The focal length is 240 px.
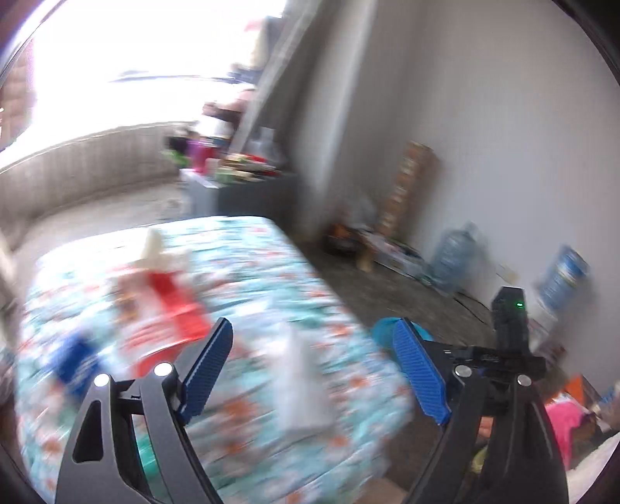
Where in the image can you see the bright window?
(136, 57)

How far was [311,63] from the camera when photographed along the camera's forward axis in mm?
1090

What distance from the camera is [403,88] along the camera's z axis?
1298 millimetres

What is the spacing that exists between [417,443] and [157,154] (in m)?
2.654

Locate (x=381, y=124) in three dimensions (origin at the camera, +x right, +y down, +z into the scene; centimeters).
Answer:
(48.9, -93.1, 139.5)

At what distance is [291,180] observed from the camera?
130.4cm

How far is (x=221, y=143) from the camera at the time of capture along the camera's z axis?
40.89 inches

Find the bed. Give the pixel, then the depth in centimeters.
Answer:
[252,295], 39.5 centimeters

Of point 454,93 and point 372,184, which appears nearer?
point 454,93

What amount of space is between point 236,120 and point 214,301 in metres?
1.483

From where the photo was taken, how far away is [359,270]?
138.3 cm

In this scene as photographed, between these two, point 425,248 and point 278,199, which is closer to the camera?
point 278,199

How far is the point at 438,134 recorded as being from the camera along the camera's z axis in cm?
128.3

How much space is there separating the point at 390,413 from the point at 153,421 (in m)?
0.331

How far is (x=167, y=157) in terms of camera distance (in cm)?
179.2

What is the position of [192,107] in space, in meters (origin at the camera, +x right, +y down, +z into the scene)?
(-1.088, -1.398, 1.659)

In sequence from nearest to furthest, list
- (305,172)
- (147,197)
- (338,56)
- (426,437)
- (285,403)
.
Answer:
(285,403)
(426,437)
(338,56)
(305,172)
(147,197)

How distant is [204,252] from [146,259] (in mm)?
132

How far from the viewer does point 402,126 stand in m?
1.435
